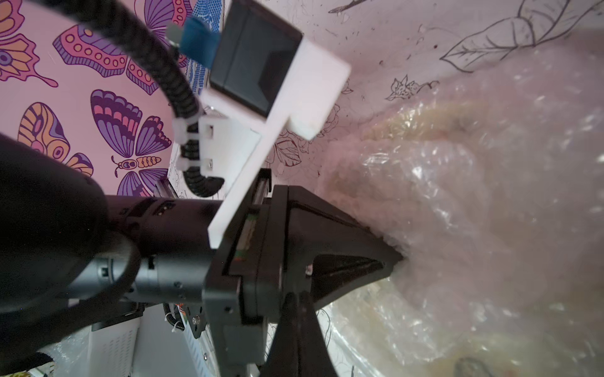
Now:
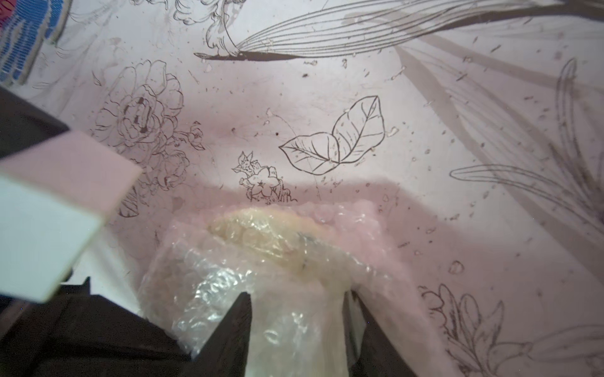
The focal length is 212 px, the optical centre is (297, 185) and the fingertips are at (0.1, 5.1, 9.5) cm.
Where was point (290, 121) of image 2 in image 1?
[451, 26]
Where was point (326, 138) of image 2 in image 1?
[508, 24]
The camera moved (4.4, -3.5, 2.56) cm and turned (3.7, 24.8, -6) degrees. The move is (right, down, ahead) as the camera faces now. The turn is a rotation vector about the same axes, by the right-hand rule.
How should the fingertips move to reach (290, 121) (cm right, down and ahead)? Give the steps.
Match in image 1: (451, 26)
Lens distortion: small
Corrected for the turn = (451, 26) rotated by (-3.7, -24.8, 6) degrees = (347, 81)
Disparity in x = 347 - 290 = 57 px
Pixels from centre = 347 - 297 = 50 px
Depth = (focal length * move right - pixels from centre * move ahead) / disparity = (212 * 4.4 - 50 * 2.56) / 57 = (932.8 - 128) / 57 = 804.8 / 57 = 14.1 cm
Right of the camera ≈ -0.5 cm
Down from the camera ≈ -4.0 cm
Offset = (right, down, depth) - fingertips = (-0.5, -4.0, 14.1) - (0.1, 5.1, 9.5) = (-0.6, -9.1, 4.6) cm
Between the fingers? no
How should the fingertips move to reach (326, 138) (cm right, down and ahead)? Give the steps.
Match in image 1: (508, 24)
Lens distortion: small
Corrected for the turn = (508, 24) rotated by (-3.7, -24.8, 6) degrees = (380, 93)
Disparity in x = 380 - 326 = 54 px
Pixels from centre = 380 - 297 = 83 px
Depth = (focal length * move right - pixels from centre * move ahead) / disparity = (212 * 4.4 - 83 * 2.56) / 54 = (932.8 - 212.48) / 54 = 720.32 / 54 = 13.3 cm
Right of the camera ≈ 1.8 cm
Down from the camera ≈ -2.8 cm
Offset = (right, down, depth) - fingertips = (1.8, -2.8, 13.3) - (0.1, 5.1, 9.5) = (1.7, -7.9, 3.8) cm
Between the fingers? no
